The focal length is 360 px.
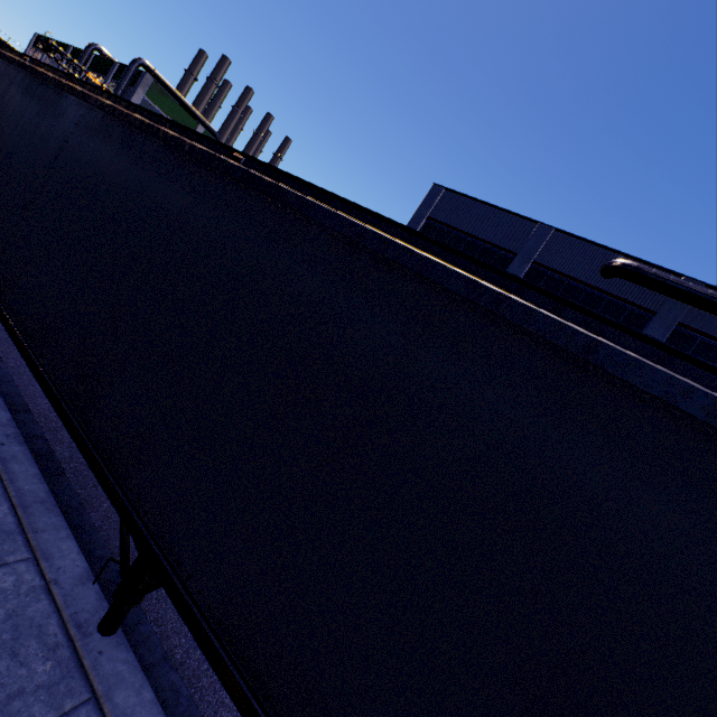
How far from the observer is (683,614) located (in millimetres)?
1391

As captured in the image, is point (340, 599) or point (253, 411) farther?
point (253, 411)

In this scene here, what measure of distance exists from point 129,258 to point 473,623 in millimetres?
3816

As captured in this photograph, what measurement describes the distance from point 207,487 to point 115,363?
1519 mm

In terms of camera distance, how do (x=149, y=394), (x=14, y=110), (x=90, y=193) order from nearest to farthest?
(x=149, y=394) → (x=90, y=193) → (x=14, y=110)

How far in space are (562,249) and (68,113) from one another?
78.0 feet

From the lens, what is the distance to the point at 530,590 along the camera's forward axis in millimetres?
1603

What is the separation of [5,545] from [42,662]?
3.49 feet

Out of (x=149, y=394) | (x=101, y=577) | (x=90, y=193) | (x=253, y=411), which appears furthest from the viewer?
(x=90, y=193)

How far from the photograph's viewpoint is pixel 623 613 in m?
1.46

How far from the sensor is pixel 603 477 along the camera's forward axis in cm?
158

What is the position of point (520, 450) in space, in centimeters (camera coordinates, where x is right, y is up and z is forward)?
(78, -45, 173)

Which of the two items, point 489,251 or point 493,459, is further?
point 489,251

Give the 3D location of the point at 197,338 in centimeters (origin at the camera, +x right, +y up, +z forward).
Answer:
(-124, 15, 276)

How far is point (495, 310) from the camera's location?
6.20ft

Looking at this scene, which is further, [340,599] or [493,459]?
[340,599]

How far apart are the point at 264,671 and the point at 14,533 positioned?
268cm

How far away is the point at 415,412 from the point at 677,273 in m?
24.2

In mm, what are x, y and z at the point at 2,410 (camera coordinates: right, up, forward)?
(-4163, -610, 4195)

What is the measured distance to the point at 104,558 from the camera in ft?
11.8

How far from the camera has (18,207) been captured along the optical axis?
4.50 metres

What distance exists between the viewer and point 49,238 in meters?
4.02

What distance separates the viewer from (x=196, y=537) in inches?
94.4
